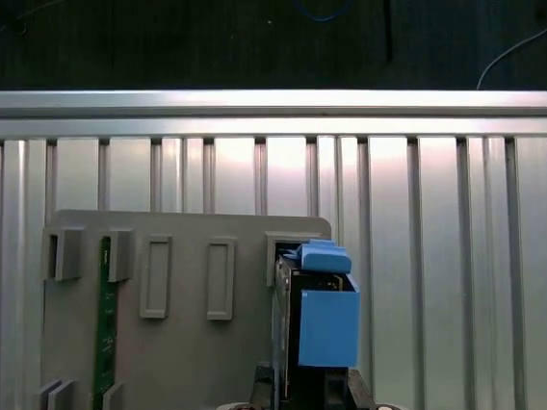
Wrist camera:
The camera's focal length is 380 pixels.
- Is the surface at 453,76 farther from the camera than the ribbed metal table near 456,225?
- Yes.
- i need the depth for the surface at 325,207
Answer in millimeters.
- Maybe 292 millimeters.
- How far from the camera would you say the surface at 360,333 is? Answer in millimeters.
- Somewhere near 281 millimeters.
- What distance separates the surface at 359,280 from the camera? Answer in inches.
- About 11.3 inches from the camera.
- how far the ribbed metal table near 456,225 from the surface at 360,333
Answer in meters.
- My estimate is 0.113 meters.
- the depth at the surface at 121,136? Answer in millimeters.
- Somewhere near 295 millimeters.
